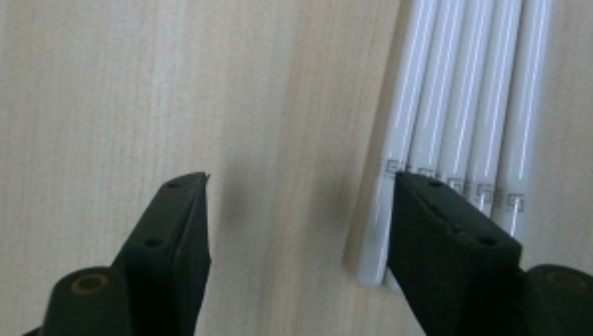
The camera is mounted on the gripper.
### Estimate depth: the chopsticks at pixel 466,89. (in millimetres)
around 122 mm

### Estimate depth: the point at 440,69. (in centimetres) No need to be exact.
around 12 cm

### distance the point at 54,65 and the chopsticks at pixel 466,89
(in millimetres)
around 116 mm

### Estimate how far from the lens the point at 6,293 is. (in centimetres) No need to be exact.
around 12 cm

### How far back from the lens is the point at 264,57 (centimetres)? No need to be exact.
around 12 cm

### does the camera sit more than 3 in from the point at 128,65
yes

